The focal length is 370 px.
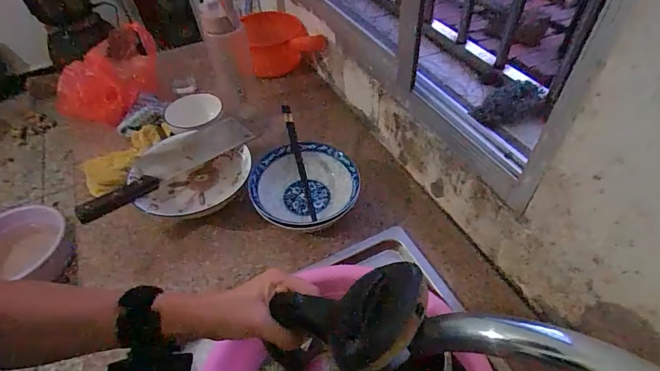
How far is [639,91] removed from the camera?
291 millimetres

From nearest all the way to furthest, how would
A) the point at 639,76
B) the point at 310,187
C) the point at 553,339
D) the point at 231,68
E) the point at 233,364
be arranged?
the point at 553,339 < the point at 639,76 < the point at 233,364 < the point at 310,187 < the point at 231,68

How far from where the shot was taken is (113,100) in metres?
0.787

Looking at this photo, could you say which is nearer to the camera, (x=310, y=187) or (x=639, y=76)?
(x=639, y=76)

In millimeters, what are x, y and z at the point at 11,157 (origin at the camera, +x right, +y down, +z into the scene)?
(-1437, -125, 1739)

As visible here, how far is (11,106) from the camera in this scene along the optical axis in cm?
187.6

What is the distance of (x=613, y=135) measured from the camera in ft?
1.064

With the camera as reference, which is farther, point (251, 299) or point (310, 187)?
point (310, 187)

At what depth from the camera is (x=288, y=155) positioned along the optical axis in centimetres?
65.7

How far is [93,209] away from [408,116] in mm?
511

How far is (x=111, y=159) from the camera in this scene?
73.3cm

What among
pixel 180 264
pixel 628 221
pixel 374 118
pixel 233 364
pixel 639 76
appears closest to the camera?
pixel 639 76

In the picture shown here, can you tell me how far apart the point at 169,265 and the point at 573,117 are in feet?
1.882

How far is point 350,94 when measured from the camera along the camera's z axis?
2.738ft

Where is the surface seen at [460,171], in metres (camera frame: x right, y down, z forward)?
(0.198, -0.021, 0.552)

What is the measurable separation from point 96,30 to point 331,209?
1.719 m

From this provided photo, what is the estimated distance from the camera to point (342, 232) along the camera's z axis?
61.8 cm

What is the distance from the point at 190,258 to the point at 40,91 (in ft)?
6.191

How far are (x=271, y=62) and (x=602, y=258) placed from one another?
2.545ft

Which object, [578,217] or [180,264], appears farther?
[180,264]

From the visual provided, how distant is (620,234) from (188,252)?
0.571 m

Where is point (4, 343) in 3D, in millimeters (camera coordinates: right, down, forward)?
(-282, 138, 328)

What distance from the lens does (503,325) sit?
0.195 meters
